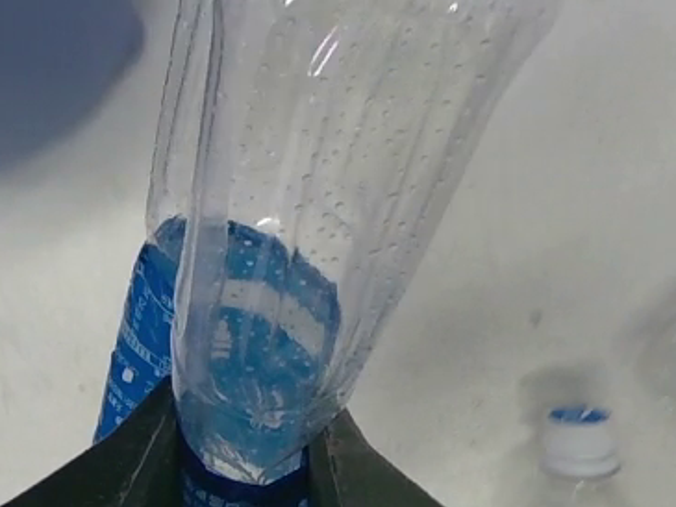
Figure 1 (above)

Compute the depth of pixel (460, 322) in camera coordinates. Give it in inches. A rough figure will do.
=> 14
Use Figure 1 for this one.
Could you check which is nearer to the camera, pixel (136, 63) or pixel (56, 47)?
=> pixel (56, 47)
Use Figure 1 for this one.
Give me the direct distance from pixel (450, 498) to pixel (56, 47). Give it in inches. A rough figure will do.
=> 11
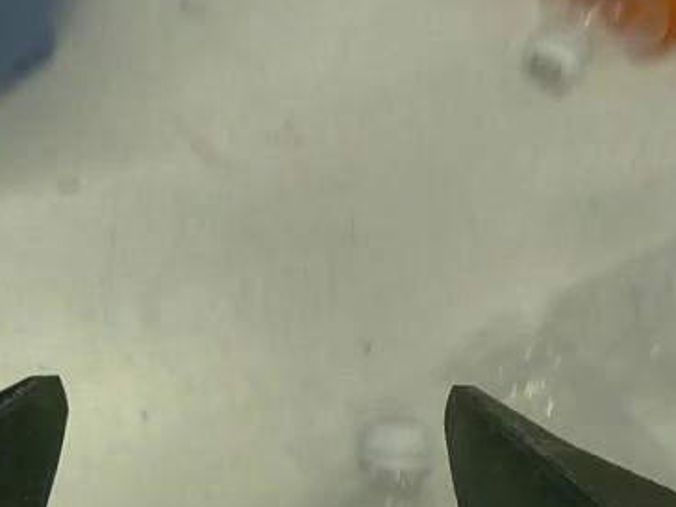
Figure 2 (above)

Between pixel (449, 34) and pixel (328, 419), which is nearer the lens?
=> pixel (328, 419)
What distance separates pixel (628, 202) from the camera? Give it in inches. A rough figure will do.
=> 17
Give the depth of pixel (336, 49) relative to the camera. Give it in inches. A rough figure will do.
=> 17
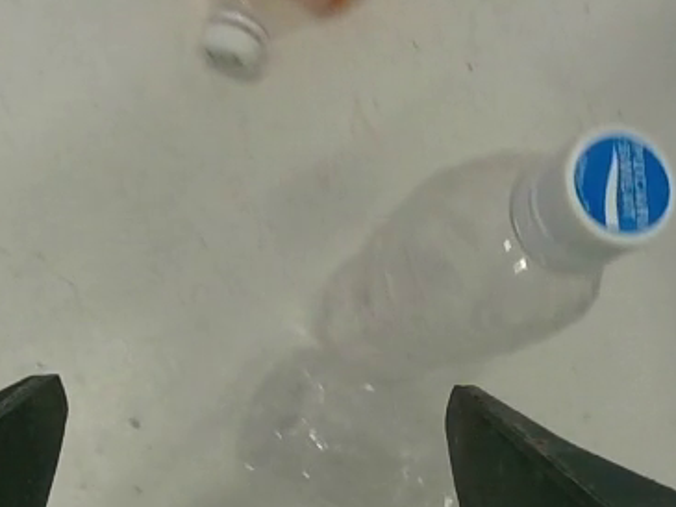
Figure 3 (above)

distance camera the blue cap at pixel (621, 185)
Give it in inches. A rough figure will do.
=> 7
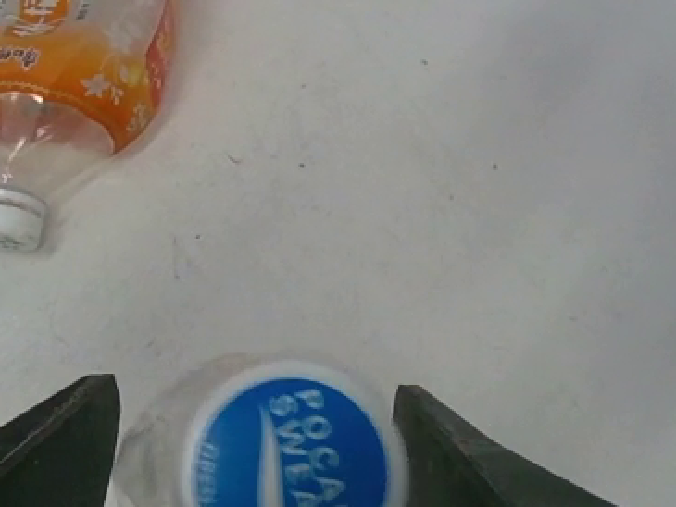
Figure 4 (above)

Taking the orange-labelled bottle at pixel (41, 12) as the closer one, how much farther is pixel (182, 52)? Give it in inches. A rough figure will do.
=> 2
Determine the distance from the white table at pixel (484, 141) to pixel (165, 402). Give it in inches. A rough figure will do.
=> 8
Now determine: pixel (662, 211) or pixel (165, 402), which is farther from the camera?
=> pixel (662, 211)
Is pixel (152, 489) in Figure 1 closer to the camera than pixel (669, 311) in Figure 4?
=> yes
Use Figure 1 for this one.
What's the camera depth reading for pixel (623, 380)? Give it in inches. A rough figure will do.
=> 14
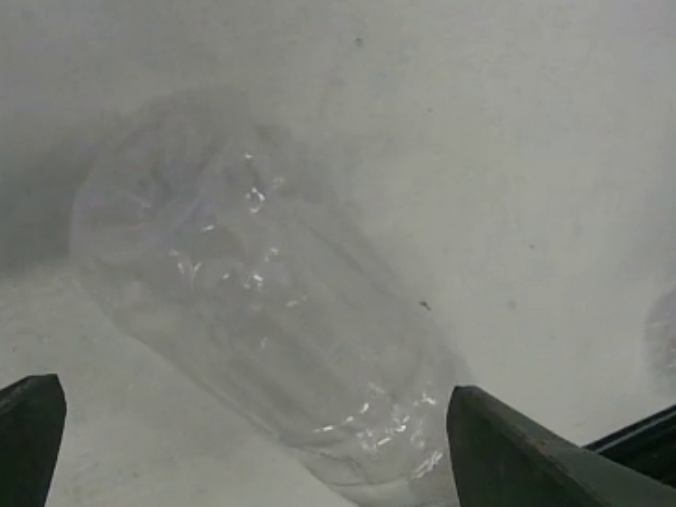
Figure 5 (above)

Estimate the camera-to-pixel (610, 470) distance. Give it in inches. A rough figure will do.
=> 4
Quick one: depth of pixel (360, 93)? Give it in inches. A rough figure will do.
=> 10
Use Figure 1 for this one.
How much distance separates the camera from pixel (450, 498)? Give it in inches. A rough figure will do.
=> 14
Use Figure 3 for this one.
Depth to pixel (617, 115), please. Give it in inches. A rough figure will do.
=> 17
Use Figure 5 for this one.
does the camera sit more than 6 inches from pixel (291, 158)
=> yes
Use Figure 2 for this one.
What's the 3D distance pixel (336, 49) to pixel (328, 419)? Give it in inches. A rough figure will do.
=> 8
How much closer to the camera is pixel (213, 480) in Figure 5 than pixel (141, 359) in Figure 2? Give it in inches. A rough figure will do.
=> 5
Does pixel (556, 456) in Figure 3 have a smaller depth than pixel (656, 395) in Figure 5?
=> yes
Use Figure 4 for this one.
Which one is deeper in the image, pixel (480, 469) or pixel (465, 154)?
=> pixel (465, 154)
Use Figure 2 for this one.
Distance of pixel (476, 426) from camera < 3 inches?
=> no
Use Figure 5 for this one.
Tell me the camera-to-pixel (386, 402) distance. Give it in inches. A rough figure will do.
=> 11
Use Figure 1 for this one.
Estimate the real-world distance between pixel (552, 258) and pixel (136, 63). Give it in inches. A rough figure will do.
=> 9
